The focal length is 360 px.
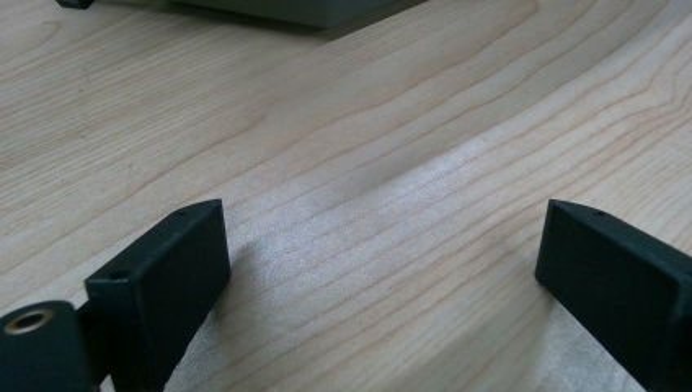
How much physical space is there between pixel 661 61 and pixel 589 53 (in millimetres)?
31

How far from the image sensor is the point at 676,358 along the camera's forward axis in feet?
0.20

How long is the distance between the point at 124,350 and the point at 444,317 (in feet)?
0.28

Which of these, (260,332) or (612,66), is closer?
(260,332)

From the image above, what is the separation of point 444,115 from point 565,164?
5.1 centimetres

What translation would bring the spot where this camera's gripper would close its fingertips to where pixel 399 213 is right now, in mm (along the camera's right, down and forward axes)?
(10, -1, 15)

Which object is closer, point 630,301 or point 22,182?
point 630,301

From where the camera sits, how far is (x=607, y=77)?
158 mm

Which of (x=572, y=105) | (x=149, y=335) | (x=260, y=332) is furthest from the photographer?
(x=572, y=105)

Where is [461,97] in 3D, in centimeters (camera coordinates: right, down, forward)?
(5.1, -4.4, 15.6)

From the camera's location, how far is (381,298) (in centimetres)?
11.5

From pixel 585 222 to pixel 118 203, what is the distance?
0.15 metres

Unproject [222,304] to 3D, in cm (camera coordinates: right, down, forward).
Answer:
(-3.7, 3.2, 10.5)

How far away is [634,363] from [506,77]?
5.04 inches

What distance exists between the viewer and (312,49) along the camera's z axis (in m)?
0.17

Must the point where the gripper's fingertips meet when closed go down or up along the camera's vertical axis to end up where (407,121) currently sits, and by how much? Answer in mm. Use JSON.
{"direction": "up", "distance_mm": 39}

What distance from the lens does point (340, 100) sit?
0.16m

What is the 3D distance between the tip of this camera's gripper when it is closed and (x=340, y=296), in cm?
2.8

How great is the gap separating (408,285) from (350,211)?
0.109ft

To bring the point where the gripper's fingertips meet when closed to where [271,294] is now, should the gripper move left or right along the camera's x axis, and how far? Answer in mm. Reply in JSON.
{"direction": "left", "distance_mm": 34}

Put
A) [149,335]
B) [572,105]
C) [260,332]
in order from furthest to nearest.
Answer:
[572,105] → [260,332] → [149,335]

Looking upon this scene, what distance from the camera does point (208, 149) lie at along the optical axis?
0.15 meters

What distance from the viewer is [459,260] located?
120 mm

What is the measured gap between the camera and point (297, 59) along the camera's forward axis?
0.17m

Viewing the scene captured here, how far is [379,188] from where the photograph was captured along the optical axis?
0.440 feet

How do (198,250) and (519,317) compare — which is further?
(519,317)

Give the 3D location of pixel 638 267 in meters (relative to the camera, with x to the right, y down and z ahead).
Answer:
(0.054, 0.013, 0.065)
